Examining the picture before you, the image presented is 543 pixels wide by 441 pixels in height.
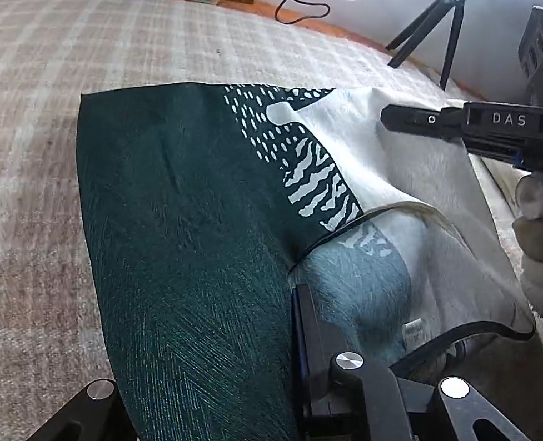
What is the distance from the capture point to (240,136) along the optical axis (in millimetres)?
155

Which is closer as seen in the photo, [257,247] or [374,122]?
[257,247]

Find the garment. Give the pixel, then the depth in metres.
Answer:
(183, 237), 0.116 metres

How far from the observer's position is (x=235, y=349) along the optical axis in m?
0.093

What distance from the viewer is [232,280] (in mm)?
110

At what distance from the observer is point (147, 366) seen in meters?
0.080

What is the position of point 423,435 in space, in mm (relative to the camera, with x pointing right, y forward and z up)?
(35, 63, -51)

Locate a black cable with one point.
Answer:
(314,8)

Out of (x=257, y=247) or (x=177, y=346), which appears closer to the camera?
(x=177, y=346)

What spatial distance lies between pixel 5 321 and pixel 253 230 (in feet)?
0.380

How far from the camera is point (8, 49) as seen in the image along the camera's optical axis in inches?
7.75

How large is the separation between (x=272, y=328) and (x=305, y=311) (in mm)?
12

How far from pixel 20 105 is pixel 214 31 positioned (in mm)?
202

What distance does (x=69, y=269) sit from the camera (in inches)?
5.21

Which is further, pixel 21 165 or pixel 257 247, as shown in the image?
pixel 21 165

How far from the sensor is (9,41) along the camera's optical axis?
0.666ft

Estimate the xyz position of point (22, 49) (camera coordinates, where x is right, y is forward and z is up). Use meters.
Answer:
(-0.211, 0.201, 0.140)

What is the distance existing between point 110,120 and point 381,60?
0.399 metres

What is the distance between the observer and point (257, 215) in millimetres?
135
